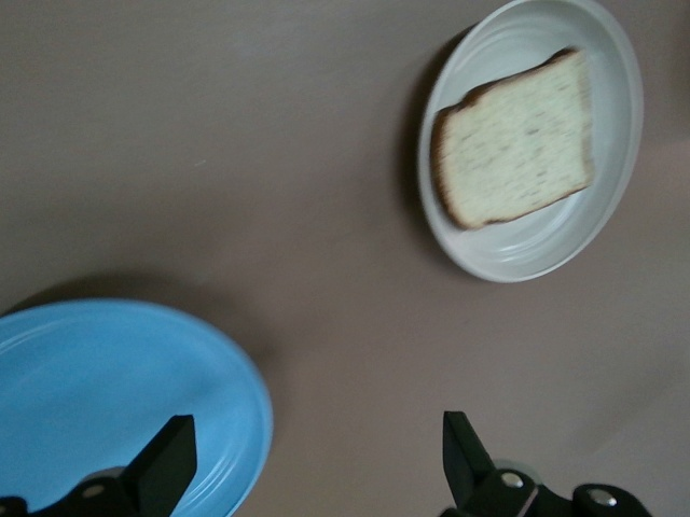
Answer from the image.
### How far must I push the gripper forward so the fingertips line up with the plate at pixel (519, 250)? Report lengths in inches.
7.1 inches

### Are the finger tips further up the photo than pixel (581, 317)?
no

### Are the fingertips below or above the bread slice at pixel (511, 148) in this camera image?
below

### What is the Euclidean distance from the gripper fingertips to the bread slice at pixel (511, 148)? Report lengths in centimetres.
23.8 centimetres

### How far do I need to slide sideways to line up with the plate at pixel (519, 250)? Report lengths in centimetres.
14.9 centimetres right

